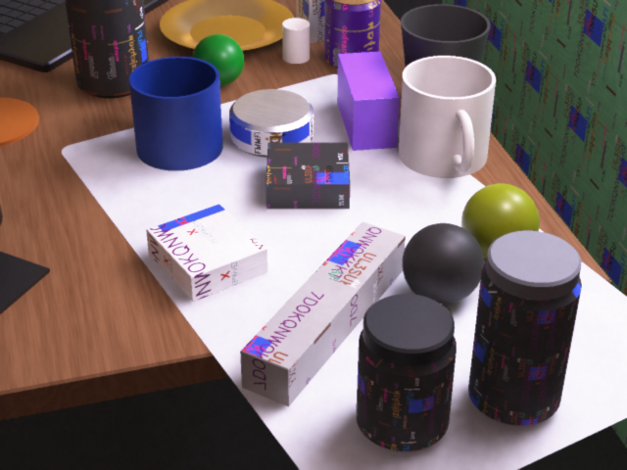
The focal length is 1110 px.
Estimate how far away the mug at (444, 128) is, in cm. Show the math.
Real size ≈ 12.4 cm
Endpoints: (441, 178), (450, 55)
Size in the image = √((450 − 441)² + (178 − 55)²) = 123 px
Distance from the camera = focal length × real size ÷ size in the image = 1110 × 12.4 ÷ 123 = 111.9 cm
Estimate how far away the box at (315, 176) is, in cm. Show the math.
Real size ≈ 7.6 cm
Endpoints: (266, 176), (349, 176)
Size in the image = 349 − 266 = 83 px
Distance from the camera = focal length × real size ÷ size in the image = 1110 × 7.6 ÷ 83 = 101.6 cm
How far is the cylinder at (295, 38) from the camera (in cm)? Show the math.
Real size ≈ 4.9 cm
Endpoints: (295, 19), (295, 63)
Size in the image = 63 − 19 = 44 px
Distance from the camera = focal length × real size ÷ size in the image = 1110 × 4.9 ÷ 44 = 123.6 cm
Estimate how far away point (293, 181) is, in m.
1.019
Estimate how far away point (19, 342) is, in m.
0.880
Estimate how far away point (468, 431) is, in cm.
80.2
